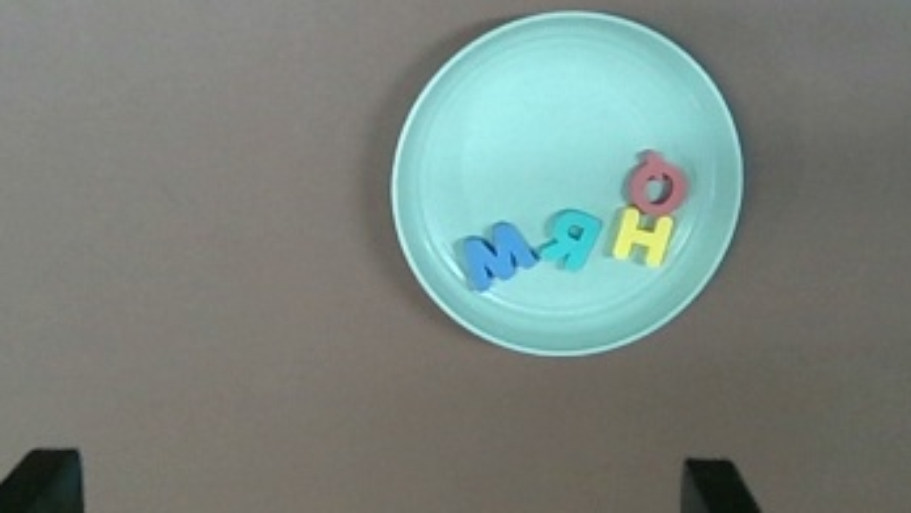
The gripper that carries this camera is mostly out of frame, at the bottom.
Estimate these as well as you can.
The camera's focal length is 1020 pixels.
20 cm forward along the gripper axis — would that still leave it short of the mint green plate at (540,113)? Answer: Yep.
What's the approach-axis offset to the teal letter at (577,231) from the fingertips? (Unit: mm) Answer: Close to 429 mm.
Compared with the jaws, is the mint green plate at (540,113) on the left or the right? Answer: Confirmed: right.
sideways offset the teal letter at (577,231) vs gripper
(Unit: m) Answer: Roughly 0.085 m to the right for the teal letter at (577,231).
